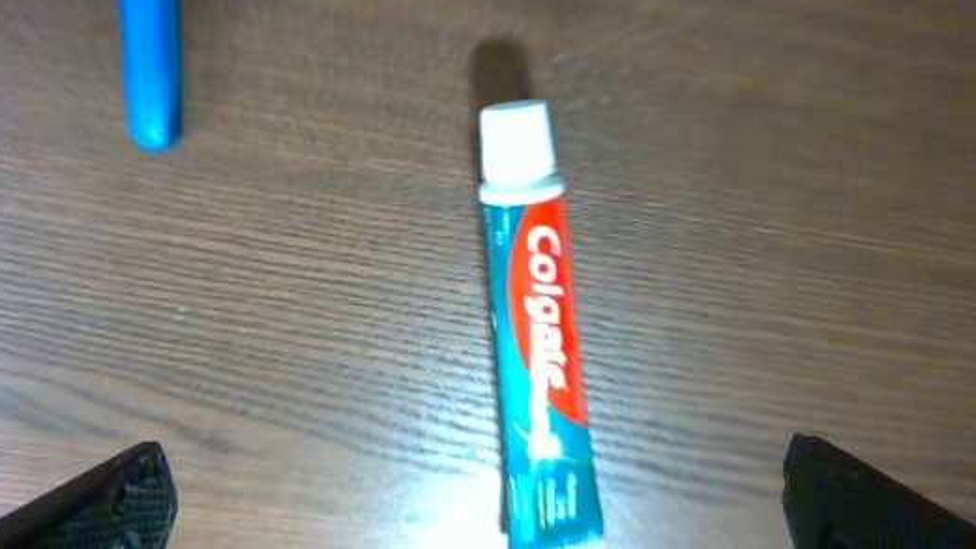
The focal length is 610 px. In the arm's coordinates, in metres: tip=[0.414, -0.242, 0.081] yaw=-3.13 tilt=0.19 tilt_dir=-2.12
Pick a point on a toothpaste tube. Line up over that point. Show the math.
Toothpaste tube: at (553, 508)
Spot straight below the gripper: (433, 296)
Offset right in the picture ≈ 0.035 m
Offset up in the picture ≈ -0.064 m
Picture right, in the arm's axes = (cos(yaw), sin(yaw)) = (cos(-3.13), sin(-3.13)) = (-1.000, -0.012)
Picture up, in the arm's axes = (-sin(yaw), cos(yaw)) = (0.012, -1.000)
Move = offset right × picture right + offset up × picture up = 0.035 × (-1.000, -0.012) + (-0.064) × (0.012, -1.000) = (-0.036, 0.064) m
Goal = tip + move = (0.414, -0.242) + (-0.036, 0.064) = (0.378, -0.178) m
Length of the move = √((-0.036)² + 0.064²) = 0.073 m
Lined up to begin with (within 0.02 m)? 0.073 ≥ 0.02, so no
